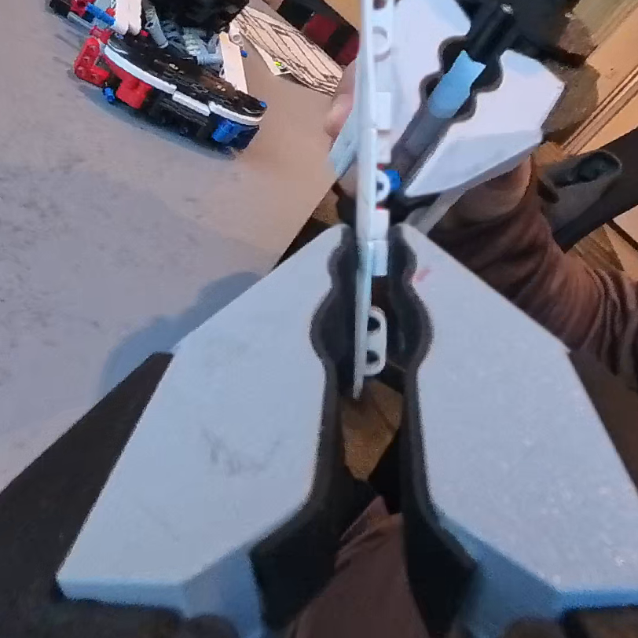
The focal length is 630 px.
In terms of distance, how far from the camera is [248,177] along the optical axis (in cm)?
43.1

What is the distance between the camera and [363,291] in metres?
0.140

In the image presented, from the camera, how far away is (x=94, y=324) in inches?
10.20

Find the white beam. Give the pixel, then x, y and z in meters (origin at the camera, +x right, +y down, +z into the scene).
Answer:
[368,109], at (0.012, -0.046, 0.135)

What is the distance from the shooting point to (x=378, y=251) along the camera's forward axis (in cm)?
13.6

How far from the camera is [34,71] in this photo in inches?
14.16

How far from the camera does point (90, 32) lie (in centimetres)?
39.9
